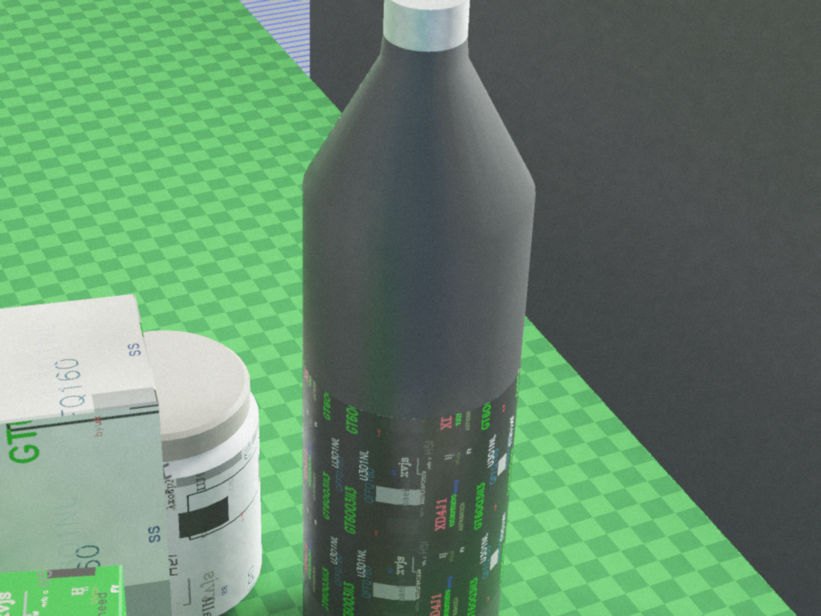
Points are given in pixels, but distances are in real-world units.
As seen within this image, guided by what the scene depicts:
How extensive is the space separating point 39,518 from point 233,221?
0.483m

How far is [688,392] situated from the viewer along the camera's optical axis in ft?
3.834

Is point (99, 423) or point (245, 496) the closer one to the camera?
point (99, 423)

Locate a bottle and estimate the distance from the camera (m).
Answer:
[412, 332], 0.634 m

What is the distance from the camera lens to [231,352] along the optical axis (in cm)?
76.1

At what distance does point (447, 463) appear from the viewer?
67.2 cm

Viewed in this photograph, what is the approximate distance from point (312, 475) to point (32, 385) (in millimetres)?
150

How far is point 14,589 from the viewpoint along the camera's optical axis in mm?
513

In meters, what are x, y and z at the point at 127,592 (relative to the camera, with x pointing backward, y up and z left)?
(-0.629, -0.104, 0.103)

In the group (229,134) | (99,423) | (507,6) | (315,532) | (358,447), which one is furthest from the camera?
(507,6)

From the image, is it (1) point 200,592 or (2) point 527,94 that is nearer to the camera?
(1) point 200,592

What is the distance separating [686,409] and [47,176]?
0.454 meters

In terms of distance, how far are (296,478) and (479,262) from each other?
0.900 ft

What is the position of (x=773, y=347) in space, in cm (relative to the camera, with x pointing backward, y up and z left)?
(-106.3, -2.5, -22.4)

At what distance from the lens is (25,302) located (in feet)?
3.231

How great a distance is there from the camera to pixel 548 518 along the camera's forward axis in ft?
2.777

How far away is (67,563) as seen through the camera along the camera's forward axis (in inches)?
24.19

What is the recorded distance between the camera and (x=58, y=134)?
1148 mm
